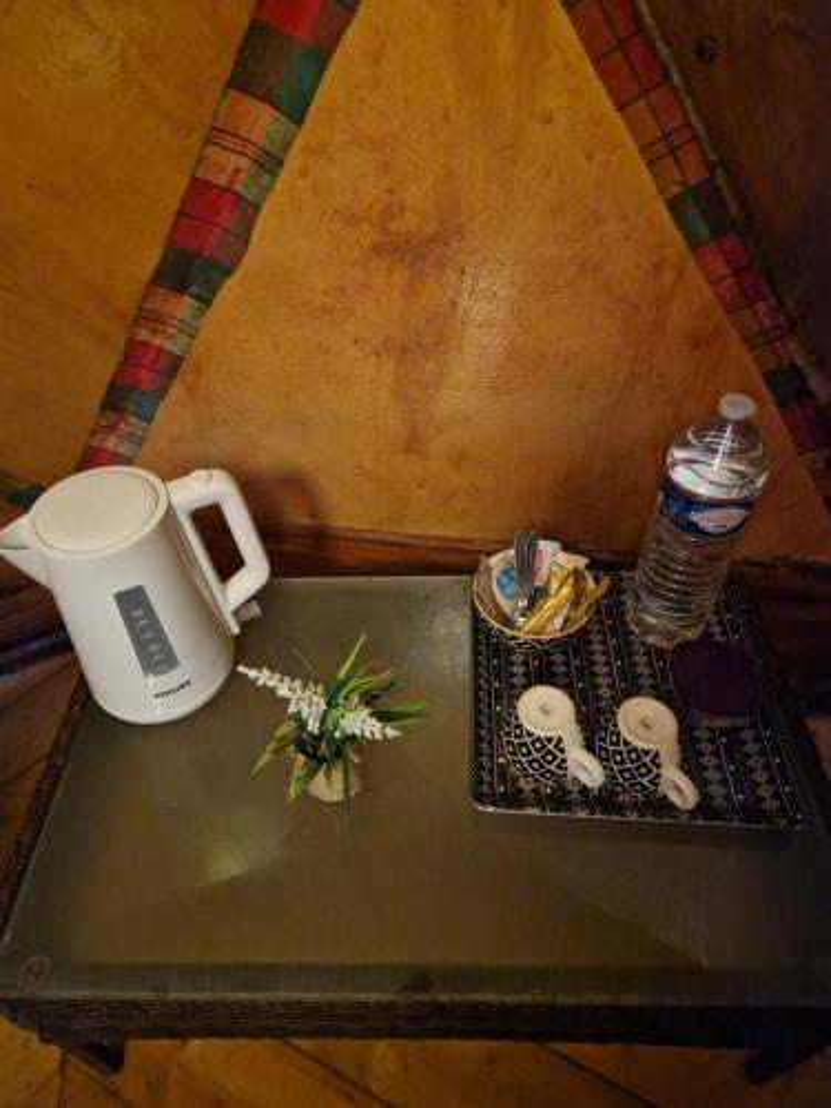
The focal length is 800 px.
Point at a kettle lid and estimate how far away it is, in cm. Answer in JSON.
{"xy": [96, 508], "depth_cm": 67.4}
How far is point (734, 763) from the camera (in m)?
0.755
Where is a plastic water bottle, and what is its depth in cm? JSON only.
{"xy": [696, 524], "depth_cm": 73.8}
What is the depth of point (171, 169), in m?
0.687
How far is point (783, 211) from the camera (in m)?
0.698
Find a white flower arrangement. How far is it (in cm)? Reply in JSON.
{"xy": [331, 719], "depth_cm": 68.7}
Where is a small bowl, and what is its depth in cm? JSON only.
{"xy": [495, 612], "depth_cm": 83.9}
